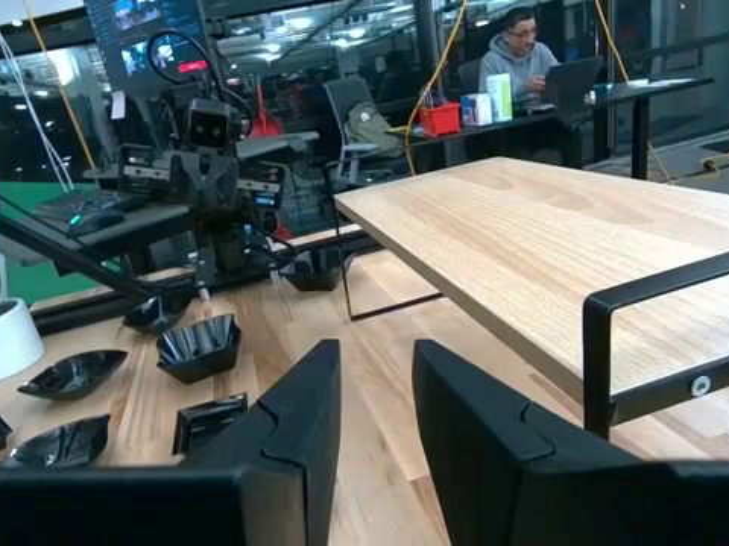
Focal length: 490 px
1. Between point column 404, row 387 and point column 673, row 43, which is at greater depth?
point column 673, row 43
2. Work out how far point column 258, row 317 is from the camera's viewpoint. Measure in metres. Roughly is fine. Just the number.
0.6
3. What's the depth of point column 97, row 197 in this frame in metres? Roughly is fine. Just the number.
1.2
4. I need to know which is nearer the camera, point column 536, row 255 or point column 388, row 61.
point column 536, row 255
